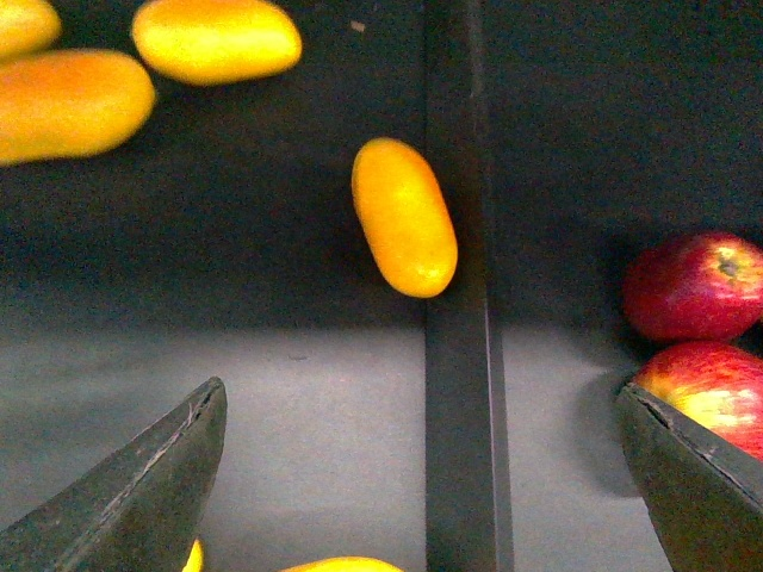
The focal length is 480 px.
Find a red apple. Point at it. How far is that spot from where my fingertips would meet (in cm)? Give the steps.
Where the fingertips would meet: pixel (419, 398), depth ≈ 10.0 cm
Red apple: pixel (693, 286), depth ≈ 27.8 cm
Forward = object depth - fingertip depth = 27.8 - 10.0 = 17.8 cm
Right of the fingertips ≈ 17.6 cm
Down from the fingertips ≈ -2.6 cm
Total distance = √(forward² + right² + down²) = √(17.8² + 17.6² + (-2.6)²) = 25.2 cm
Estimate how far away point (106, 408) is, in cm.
27.6
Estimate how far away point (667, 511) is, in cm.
8.4
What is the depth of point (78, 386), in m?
0.279
